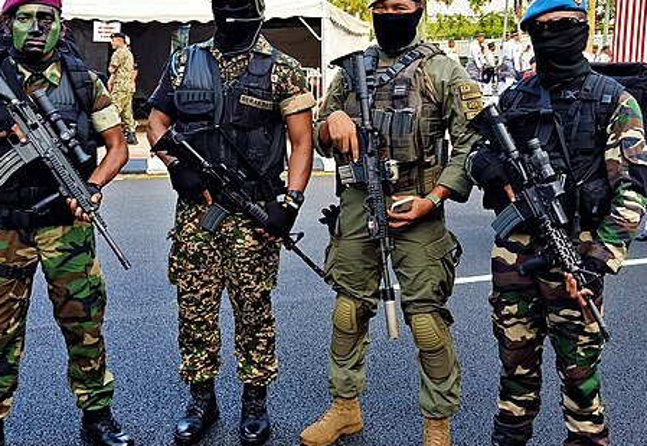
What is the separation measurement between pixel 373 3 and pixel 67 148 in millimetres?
1269

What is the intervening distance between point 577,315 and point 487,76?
18.6 m

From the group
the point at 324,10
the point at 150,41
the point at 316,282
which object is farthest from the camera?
the point at 150,41

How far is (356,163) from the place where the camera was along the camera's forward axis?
3.19 m

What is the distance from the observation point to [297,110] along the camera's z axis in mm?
3270

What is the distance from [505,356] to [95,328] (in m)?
1.57

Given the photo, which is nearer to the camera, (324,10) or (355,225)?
(355,225)

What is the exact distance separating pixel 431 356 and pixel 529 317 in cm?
46

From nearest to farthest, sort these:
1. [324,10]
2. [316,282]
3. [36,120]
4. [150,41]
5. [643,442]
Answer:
1. [36,120]
2. [643,442]
3. [316,282]
4. [324,10]
5. [150,41]

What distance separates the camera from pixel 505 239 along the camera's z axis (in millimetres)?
2881

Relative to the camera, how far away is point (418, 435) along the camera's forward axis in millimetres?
3517

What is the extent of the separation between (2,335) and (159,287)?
2.66 meters

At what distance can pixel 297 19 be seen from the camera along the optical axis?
1499 cm

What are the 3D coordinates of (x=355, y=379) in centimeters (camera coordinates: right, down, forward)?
(13, 64, 337)

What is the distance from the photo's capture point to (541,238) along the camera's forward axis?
2795 mm

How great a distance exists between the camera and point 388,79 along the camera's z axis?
3.16 meters

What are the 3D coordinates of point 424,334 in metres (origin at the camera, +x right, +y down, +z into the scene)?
(0.38, 0.42, 3.14)

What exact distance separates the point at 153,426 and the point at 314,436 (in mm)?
724

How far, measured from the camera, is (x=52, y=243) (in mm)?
3083

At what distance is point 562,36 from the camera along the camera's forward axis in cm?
273

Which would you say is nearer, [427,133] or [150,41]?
[427,133]

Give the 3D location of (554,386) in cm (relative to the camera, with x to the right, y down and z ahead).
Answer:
(113, 80, 406)

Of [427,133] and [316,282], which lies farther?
[316,282]
